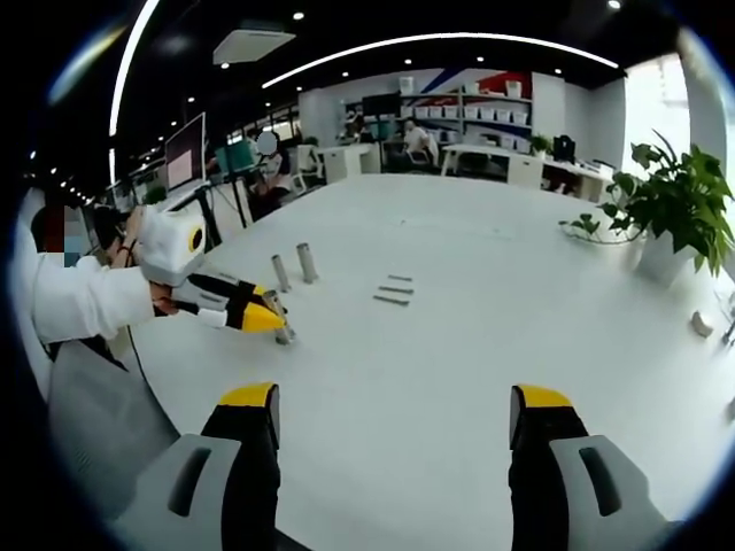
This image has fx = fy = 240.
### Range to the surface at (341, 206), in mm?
About 726 mm.

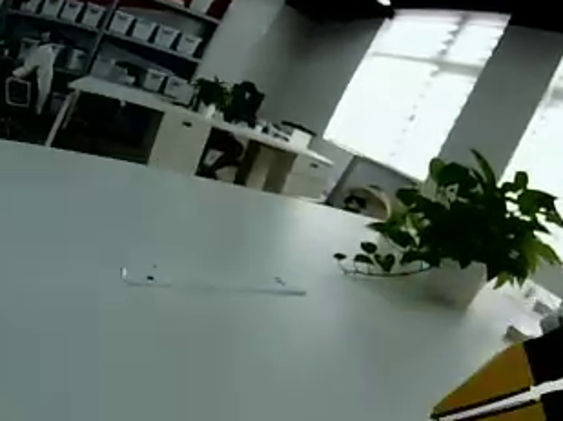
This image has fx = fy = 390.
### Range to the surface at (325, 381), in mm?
About 400 mm.

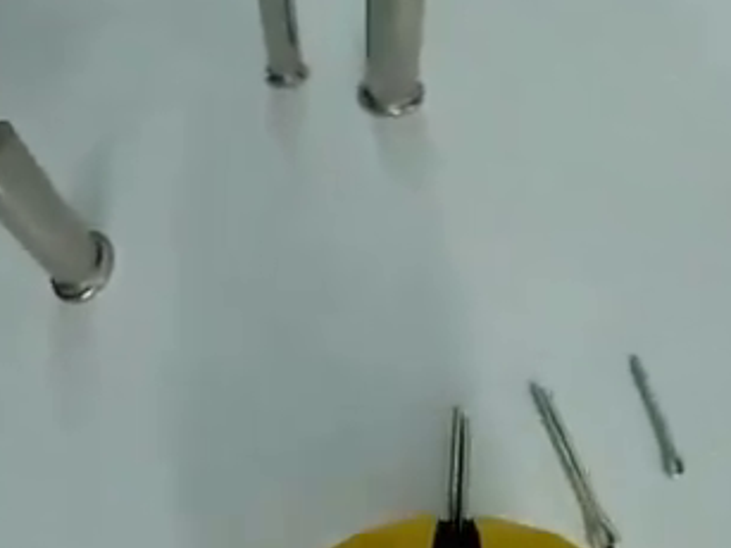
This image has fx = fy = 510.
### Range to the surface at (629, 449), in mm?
About 124 mm.

